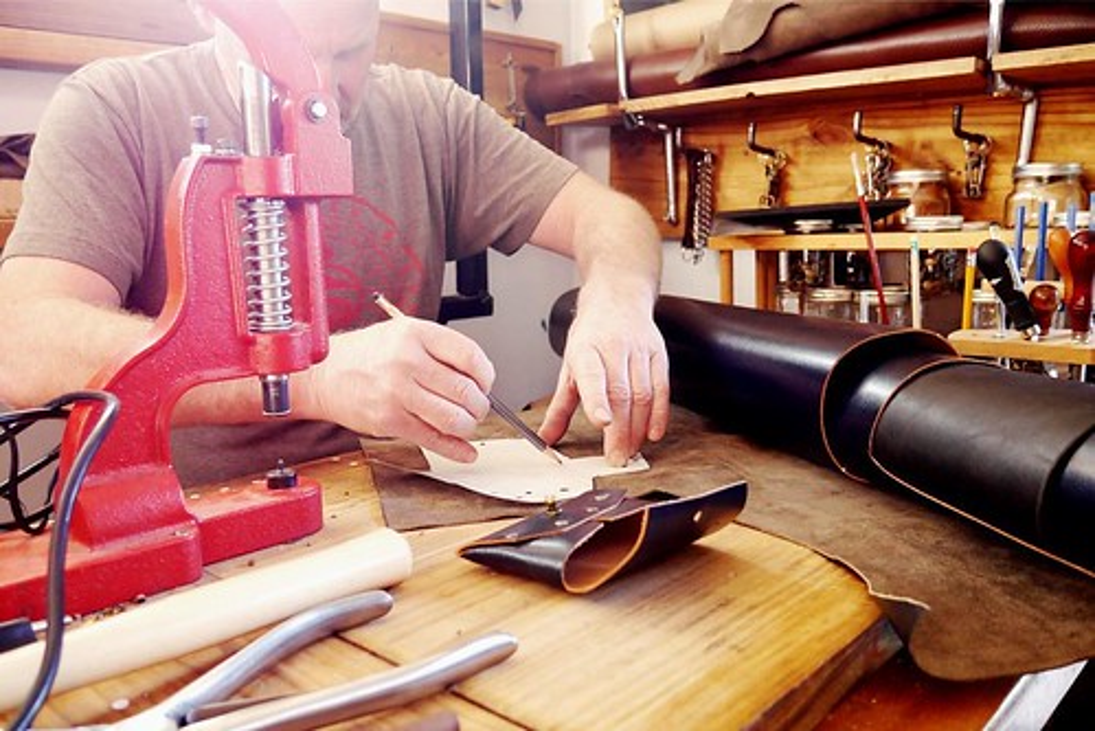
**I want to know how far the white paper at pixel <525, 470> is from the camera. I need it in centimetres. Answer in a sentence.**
The range from the camera to the white paper at pixel <525, 470> is 82.1 centimetres.

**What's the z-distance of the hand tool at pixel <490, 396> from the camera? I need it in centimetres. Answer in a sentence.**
The z-distance from the camera to the hand tool at pixel <490, 396> is 82.2 centimetres.

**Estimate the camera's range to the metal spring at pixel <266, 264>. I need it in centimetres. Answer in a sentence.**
The distance from the camera to the metal spring at pixel <266, 264> is 66.4 centimetres.

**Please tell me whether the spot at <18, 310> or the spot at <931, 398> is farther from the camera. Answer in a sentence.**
In this photo, of the spot at <18, 310> and the spot at <931, 398>, the more distant one is the spot at <18, 310>.

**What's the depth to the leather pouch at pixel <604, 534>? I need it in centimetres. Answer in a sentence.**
The photo places the leather pouch at pixel <604, 534> at a depth of 65.9 centimetres.

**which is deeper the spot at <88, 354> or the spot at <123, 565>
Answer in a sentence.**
Out of the spot at <88, 354> and the spot at <123, 565>, the one further from the camera is the spot at <88, 354>.

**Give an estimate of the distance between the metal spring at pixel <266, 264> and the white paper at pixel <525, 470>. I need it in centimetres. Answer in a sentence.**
A string stretched from the metal spring at pixel <266, 264> to the white paper at pixel <525, 470> would measure 22.8 centimetres.

